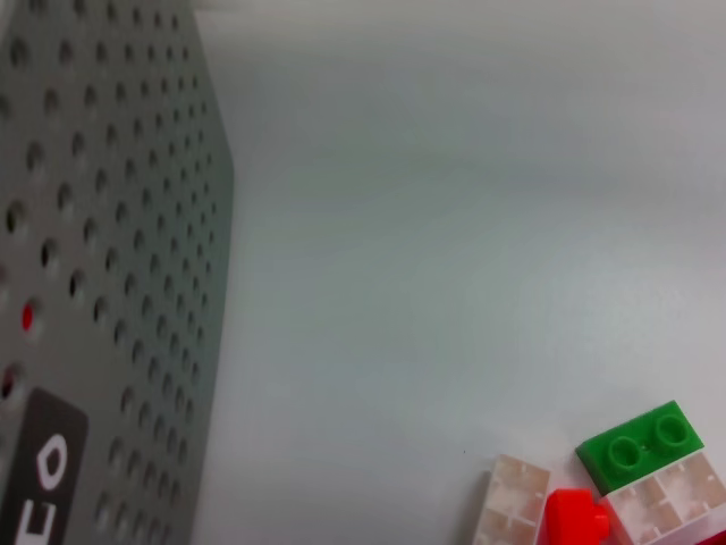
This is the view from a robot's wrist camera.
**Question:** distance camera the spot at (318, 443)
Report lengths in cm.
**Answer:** 20.7

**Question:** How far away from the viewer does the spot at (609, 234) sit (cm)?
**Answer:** 23.7

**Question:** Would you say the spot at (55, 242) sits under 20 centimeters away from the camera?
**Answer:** yes

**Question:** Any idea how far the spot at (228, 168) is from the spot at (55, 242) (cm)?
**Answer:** 12.5

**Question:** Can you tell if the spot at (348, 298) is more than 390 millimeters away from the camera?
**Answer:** no

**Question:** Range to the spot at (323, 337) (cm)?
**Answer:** 22.3

